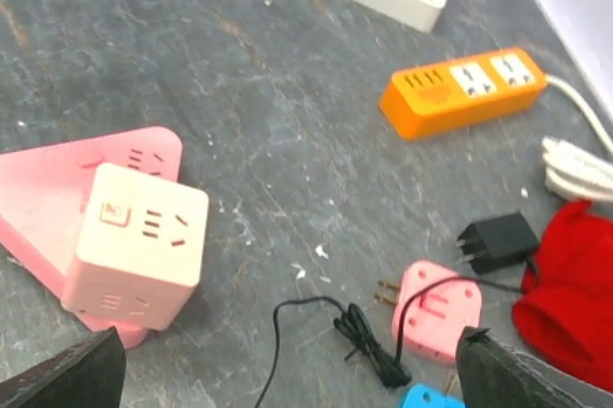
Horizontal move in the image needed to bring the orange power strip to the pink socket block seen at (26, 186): left.
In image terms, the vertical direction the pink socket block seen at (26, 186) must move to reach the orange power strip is up.
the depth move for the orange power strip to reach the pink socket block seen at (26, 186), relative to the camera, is closer
